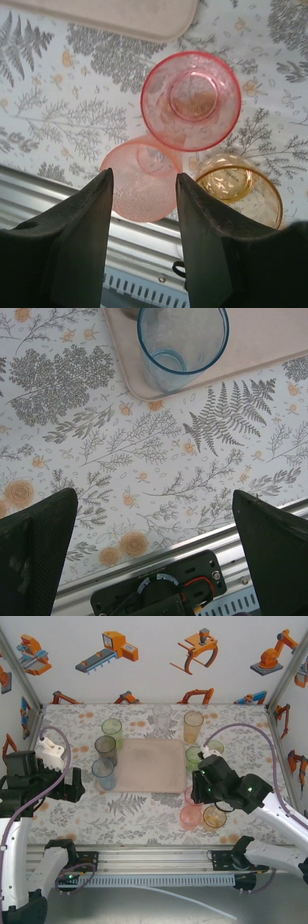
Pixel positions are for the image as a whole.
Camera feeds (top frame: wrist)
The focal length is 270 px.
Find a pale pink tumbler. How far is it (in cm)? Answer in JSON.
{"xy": [132, 178], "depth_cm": 24.1}
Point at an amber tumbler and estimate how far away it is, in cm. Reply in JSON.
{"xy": [238, 189], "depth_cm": 32.1}
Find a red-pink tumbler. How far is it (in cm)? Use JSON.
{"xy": [190, 102], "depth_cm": 31.0}
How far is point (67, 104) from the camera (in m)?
0.343
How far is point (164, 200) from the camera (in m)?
0.239
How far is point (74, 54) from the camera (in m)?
0.327
